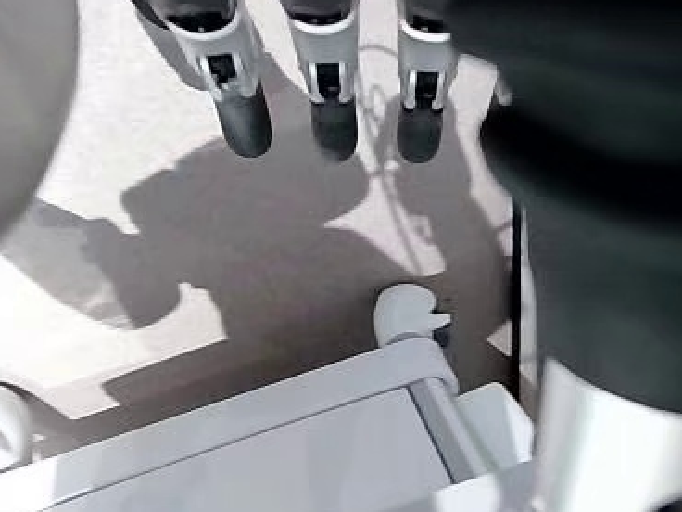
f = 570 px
The distance between the lens and the spot at (x=434, y=204) is 78.1 cm.
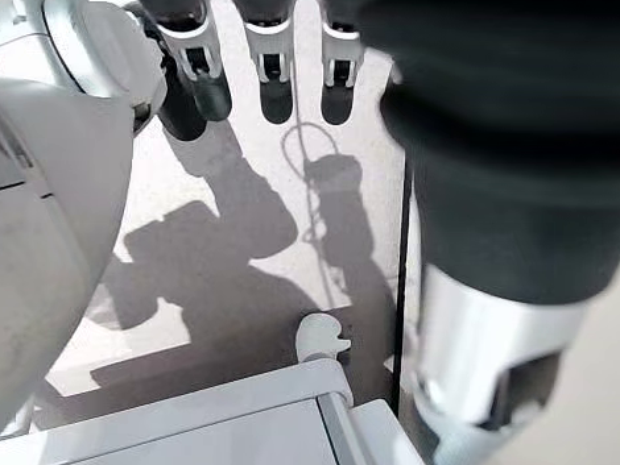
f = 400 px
The distance between the lens and the spot at (x=152, y=175) is 67.3 cm.
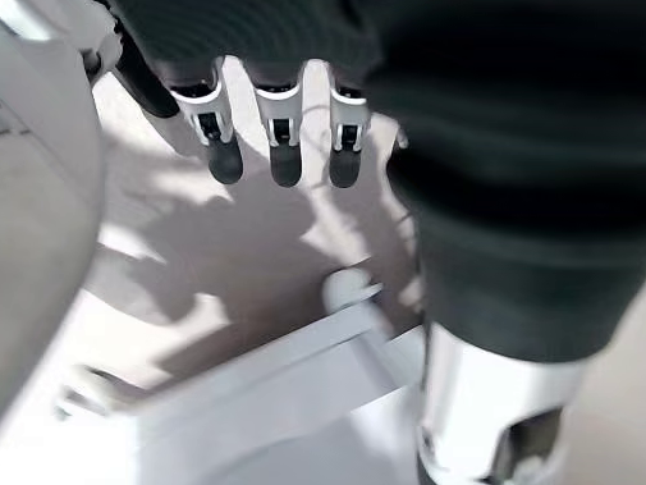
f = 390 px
The distance between the lens and the spot at (x=178, y=211) is 70.4 cm.
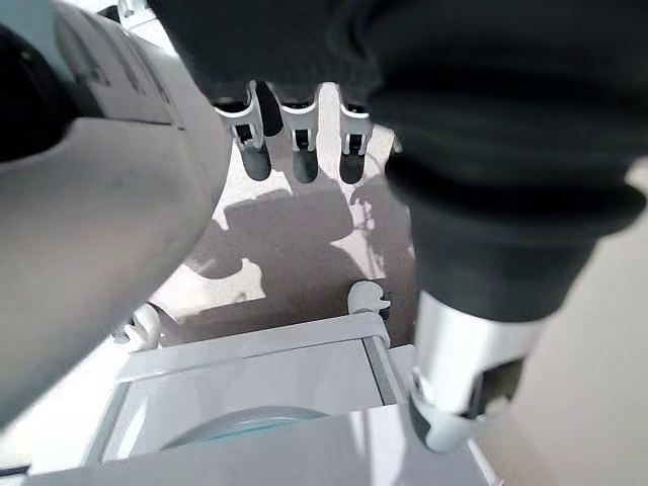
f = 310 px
The distance between the lens and the spot at (x=410, y=309) is 85.6 cm.
